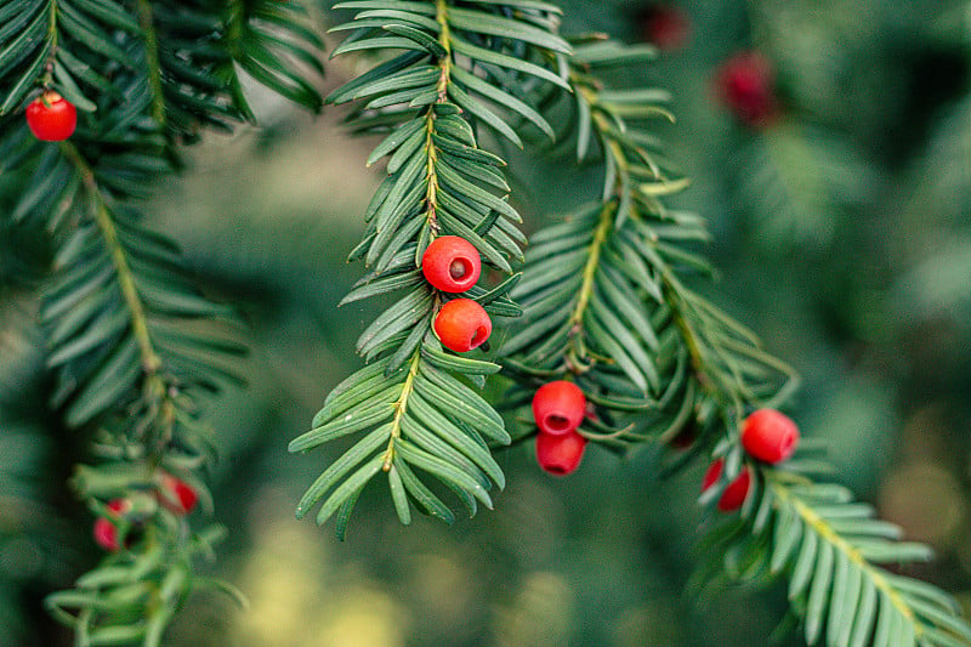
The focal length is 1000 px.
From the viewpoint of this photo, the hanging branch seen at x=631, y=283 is 18 centimeters away.
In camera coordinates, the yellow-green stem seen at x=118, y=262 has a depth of 19 centimeters.
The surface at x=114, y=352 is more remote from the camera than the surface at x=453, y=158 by 4 centimeters.
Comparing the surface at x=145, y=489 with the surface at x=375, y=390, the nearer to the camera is the surface at x=375, y=390.
